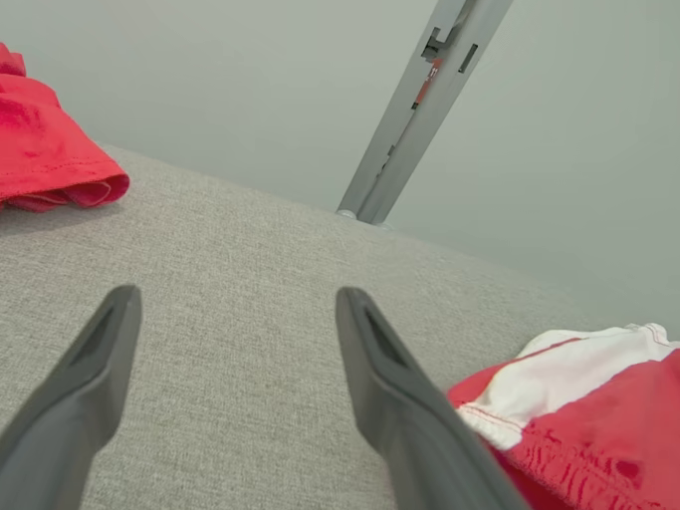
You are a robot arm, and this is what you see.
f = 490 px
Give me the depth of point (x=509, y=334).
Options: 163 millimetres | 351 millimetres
351 millimetres
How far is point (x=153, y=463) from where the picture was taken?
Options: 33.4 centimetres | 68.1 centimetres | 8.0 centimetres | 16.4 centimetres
16.4 centimetres
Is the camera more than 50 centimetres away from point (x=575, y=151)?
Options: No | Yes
Yes
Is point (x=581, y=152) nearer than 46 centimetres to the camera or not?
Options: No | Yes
No
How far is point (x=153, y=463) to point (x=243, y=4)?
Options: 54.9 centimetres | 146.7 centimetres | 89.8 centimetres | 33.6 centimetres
54.9 centimetres
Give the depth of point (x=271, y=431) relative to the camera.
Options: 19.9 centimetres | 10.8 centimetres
19.9 centimetres
